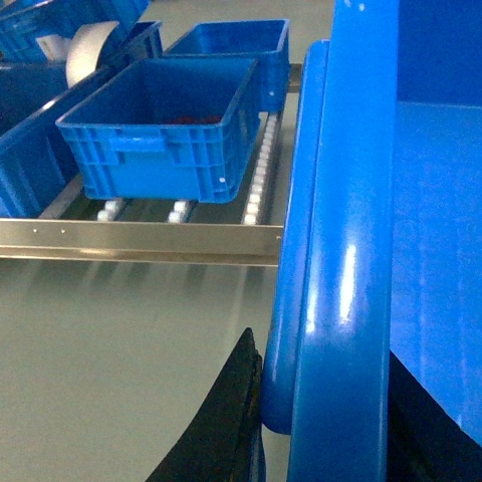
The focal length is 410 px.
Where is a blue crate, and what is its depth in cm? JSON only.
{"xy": [128, 146], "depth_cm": 70.4}
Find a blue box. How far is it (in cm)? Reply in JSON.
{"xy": [7, 165], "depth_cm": 68.1}
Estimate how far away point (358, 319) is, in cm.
7.2
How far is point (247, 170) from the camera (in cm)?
94.5
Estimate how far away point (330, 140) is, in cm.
8.3
